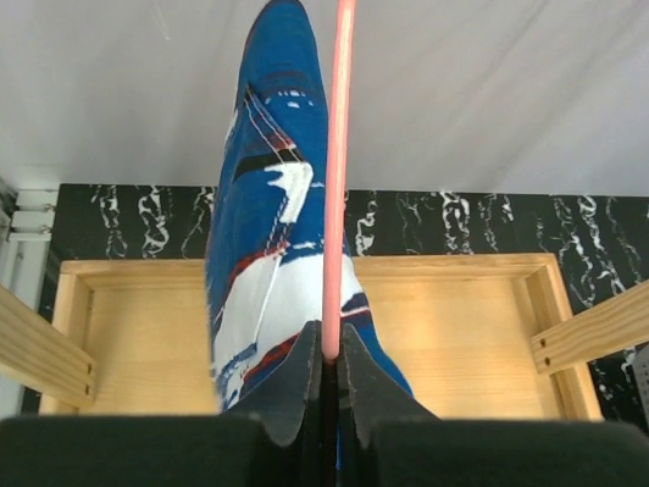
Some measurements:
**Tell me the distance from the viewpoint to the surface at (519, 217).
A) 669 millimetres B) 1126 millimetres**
A)

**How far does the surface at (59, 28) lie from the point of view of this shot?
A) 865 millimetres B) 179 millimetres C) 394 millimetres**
C)

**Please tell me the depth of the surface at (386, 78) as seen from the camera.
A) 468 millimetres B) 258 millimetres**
A)

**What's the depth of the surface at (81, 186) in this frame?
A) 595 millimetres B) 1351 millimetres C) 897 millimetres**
A)

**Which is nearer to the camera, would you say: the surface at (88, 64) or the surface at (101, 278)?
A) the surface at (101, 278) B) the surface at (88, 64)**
B)

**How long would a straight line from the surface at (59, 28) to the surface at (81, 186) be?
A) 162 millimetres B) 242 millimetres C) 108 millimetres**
B)

